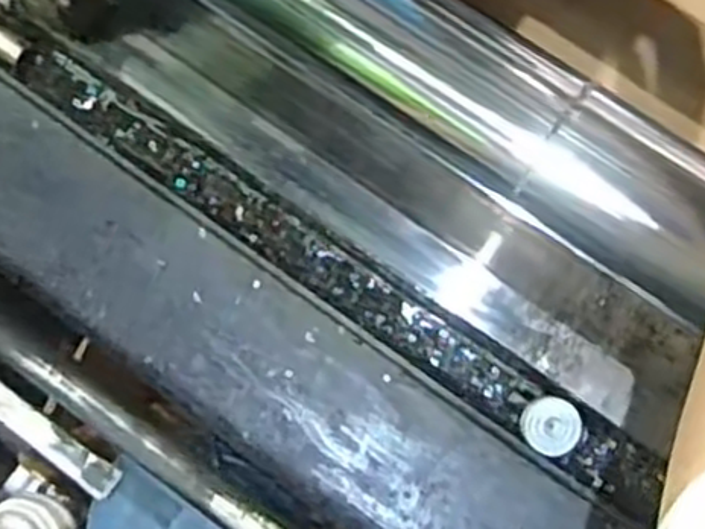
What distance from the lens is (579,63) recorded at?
0.861m

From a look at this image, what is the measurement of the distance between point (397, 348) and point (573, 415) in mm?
100

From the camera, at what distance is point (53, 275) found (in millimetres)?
562

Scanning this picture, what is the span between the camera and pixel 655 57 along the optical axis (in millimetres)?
835

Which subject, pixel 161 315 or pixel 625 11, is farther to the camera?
pixel 625 11

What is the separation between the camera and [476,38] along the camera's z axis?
496 mm

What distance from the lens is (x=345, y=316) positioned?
552 millimetres

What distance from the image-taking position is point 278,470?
0.534 m

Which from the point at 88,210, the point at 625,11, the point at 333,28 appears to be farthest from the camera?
the point at 625,11

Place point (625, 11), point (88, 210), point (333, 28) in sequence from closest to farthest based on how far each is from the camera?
point (333, 28) < point (88, 210) < point (625, 11)

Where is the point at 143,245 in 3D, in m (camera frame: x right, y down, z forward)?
(-0.117, -0.011, 0.565)

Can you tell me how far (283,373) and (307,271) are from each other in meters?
0.058

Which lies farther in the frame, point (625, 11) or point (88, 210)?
point (625, 11)

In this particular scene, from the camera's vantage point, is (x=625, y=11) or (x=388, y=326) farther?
(x=625, y=11)

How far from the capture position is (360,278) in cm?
55.3

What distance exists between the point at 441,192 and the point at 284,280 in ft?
0.328

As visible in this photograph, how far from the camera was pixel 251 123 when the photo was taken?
57.3 cm

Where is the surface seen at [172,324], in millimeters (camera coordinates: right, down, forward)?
(-99, 33, 553)

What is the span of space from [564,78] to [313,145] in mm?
149

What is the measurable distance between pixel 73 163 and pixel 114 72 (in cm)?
5.9

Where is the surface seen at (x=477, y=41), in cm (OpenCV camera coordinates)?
(6.3, -11.1, 49.7)

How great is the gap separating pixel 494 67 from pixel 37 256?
0.273 m

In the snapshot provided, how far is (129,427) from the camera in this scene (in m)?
0.455
